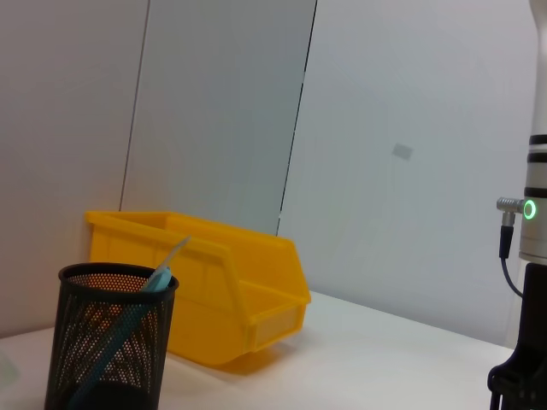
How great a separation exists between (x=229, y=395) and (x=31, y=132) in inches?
11.50

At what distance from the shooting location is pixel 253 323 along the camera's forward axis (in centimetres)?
46.1

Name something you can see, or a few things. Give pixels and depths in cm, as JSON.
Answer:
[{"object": "pen holder", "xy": [111, 337], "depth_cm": 34.0}, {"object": "bin", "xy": [214, 289], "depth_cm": 47.4}]

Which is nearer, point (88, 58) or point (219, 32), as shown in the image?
point (88, 58)

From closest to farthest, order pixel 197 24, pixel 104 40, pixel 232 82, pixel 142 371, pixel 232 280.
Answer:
1. pixel 142 371
2. pixel 232 280
3. pixel 104 40
4. pixel 197 24
5. pixel 232 82

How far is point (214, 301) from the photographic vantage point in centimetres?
47.5

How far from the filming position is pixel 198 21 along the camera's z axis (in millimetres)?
644

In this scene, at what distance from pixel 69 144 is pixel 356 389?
1.199 feet

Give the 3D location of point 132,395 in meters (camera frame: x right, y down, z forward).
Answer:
(-0.090, 0.126, 0.351)

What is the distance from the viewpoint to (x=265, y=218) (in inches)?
34.54

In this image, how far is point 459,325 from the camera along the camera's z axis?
795 mm

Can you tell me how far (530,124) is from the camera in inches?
29.89

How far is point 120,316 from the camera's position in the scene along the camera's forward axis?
33.7 centimetres

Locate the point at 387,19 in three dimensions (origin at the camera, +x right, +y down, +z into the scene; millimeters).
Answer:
(193, -303, 843)

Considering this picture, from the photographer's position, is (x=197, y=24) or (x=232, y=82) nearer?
(x=197, y=24)

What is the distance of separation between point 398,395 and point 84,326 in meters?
0.314

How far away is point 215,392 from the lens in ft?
1.454

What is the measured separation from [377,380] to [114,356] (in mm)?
295
